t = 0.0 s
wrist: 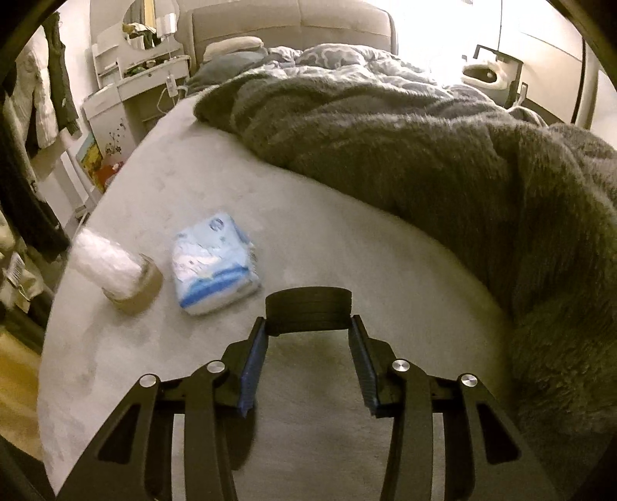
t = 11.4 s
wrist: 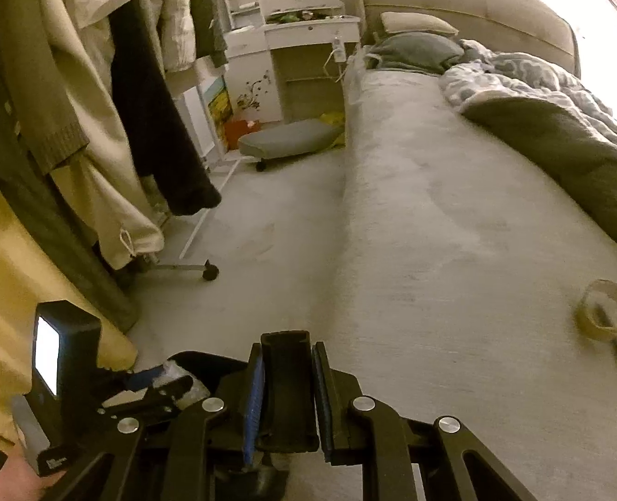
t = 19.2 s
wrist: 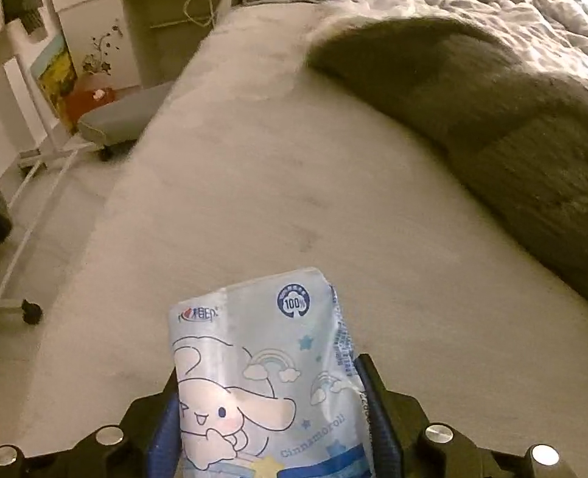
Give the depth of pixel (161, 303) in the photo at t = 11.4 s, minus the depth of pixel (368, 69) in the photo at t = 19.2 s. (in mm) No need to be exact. 423 millimetres.
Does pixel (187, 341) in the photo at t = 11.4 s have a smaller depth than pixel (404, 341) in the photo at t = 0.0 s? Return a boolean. False
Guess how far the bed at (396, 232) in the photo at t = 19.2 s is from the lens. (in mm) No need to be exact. Approximately 225 millimetres.
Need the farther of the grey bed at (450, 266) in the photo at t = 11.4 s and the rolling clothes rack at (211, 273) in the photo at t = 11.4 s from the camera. The rolling clothes rack.
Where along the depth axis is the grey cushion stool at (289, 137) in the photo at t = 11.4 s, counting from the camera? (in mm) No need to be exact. Approximately 1257 millimetres.
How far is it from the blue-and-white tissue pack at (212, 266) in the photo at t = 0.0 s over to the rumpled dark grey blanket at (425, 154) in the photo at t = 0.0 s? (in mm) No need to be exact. Approximately 165 millimetres.
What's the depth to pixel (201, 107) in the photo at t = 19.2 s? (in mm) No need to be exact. Approximately 378 millimetres.
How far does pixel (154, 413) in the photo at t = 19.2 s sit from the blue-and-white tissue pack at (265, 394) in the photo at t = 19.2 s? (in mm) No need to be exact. Approximately 30 millimetres.
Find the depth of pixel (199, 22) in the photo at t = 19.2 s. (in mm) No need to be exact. Approximately 1319 millimetres.
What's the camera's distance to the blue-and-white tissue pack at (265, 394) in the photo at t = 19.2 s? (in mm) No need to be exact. Approximately 95 millimetres.
